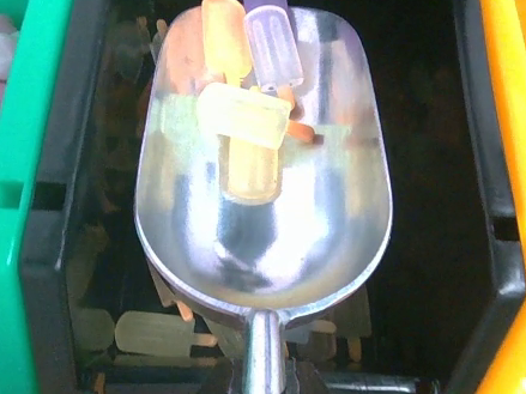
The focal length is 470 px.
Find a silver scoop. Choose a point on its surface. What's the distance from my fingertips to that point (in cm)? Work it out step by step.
Where the fingertips would meet: at (265, 393), depth ≈ 9.5 cm
Silver scoop: at (270, 264), depth ≈ 10.7 cm
Forward = object depth - fingertip depth = 10.7 - 9.5 = 1.2 cm
Right of the fingertips ≈ 0.1 cm
Down from the fingertips ≈ -2.5 cm
Straight-line distance = sqrt(forward^2 + right^2 + down^2) = sqrt(1.2^2 + 0.1^2 + (-2.5)^2) = 2.8 cm
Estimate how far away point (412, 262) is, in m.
0.155
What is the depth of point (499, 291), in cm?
11.5
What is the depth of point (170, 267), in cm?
10.0
